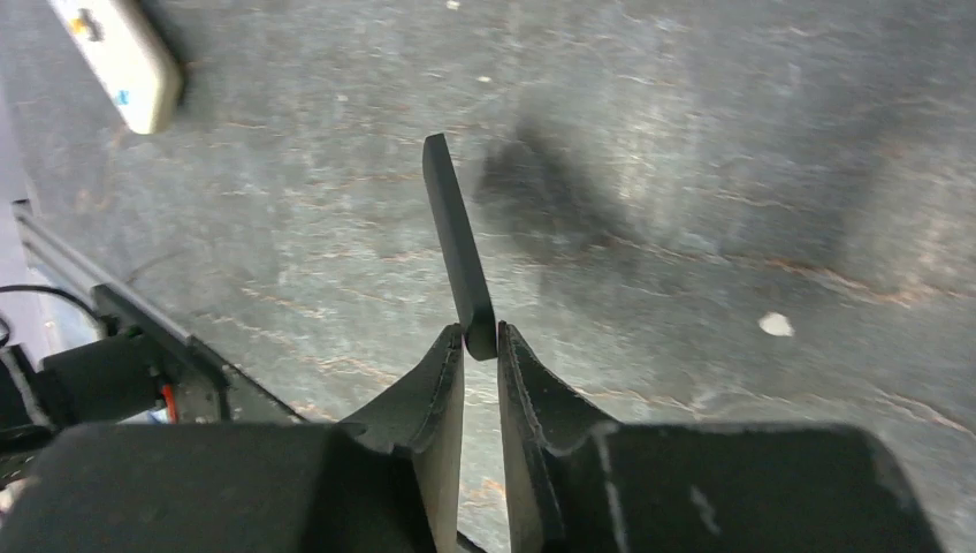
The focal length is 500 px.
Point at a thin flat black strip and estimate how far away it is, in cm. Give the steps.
Location: (455, 230)
Edges: (431, 136), (487, 359)
Apparent size = √((487 - 431)² + (359 - 136)²) = 230 px
Real size ≈ 6.7 cm
Depth = focal length × real size / apparent size = 500 × 6.7 / 230 = 14.6 cm
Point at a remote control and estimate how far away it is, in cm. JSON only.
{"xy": [115, 58], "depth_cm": 25.8}
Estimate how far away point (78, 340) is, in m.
0.522
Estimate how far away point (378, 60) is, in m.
0.184
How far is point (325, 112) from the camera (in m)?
0.209
